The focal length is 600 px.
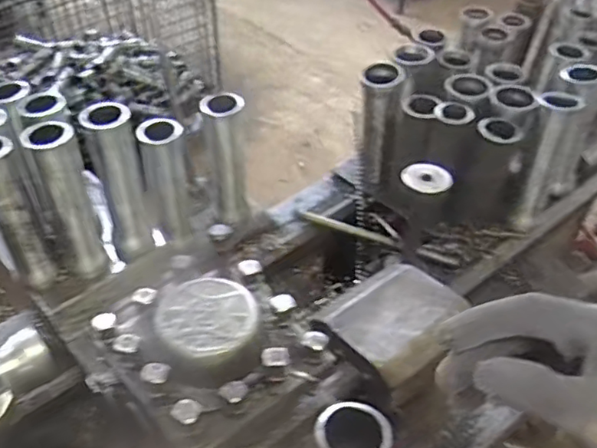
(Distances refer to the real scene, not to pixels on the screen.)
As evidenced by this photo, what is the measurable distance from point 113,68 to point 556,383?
6.949 ft

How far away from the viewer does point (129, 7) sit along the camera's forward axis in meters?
2.505

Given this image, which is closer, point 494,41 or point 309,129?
point 494,41

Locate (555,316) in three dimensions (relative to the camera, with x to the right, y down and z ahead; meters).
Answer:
(0.143, 0.053, 0.351)

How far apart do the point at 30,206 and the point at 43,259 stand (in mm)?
86

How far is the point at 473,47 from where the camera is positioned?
1001 millimetres

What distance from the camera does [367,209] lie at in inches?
37.28

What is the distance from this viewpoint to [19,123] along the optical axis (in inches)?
26.70

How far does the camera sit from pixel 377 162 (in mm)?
936

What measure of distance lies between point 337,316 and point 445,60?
1.544 feet

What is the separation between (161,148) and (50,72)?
1714 mm

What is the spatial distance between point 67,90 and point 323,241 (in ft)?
4.895

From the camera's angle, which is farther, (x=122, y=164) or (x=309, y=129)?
(x=309, y=129)

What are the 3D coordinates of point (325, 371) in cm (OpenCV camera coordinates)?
(2.2, 12.5, 50.1)

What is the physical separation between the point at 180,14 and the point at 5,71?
2.197 ft

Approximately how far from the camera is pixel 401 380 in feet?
1.916

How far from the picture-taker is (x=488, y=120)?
80.9 cm

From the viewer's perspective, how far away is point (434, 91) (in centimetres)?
84.7

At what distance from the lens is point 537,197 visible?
2.859 feet

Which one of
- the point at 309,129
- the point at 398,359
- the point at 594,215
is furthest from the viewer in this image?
the point at 309,129

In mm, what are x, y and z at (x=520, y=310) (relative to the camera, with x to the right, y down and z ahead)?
(127, 51, 357)

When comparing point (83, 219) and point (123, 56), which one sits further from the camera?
point (123, 56)

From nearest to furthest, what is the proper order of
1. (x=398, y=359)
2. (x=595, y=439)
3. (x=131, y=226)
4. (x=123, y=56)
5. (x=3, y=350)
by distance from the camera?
1. (x=595, y=439)
2. (x=3, y=350)
3. (x=398, y=359)
4. (x=131, y=226)
5. (x=123, y=56)
